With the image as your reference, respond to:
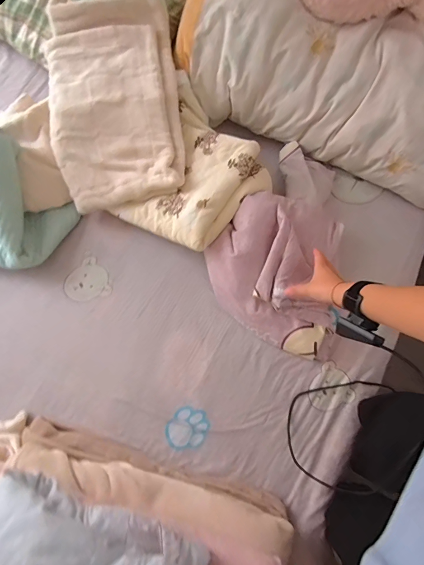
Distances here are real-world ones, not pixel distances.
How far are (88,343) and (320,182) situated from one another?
0.681 meters

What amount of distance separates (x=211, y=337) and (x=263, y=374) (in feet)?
0.465

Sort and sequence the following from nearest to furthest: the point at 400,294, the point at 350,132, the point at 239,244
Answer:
the point at 400,294 < the point at 239,244 < the point at 350,132

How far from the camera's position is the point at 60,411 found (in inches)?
28.07

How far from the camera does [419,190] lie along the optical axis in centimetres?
79.1

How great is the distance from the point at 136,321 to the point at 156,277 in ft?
0.361

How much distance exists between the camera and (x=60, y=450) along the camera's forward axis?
0.635m

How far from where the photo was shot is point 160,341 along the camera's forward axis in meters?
0.757

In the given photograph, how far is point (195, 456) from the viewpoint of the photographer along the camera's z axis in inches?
27.73

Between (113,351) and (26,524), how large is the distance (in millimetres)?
347

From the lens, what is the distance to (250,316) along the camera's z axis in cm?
73.7

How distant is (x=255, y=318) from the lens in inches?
28.94

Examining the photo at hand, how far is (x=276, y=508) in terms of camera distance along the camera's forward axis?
65.9 centimetres

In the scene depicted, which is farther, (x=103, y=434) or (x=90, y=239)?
(x=90, y=239)

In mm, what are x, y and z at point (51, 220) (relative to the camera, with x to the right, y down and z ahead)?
(-363, -139, 759)

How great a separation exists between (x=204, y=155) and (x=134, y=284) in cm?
33.6

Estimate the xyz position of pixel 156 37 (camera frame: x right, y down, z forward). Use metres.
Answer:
(-0.123, -0.546, 0.746)

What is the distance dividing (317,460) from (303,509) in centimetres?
9.6

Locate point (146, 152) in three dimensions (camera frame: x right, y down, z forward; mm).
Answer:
(-149, -294, 758)

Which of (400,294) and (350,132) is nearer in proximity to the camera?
(400,294)

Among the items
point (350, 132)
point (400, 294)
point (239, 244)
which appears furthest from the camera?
point (350, 132)

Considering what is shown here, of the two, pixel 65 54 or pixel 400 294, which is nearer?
pixel 400 294

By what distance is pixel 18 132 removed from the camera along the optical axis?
0.759 m
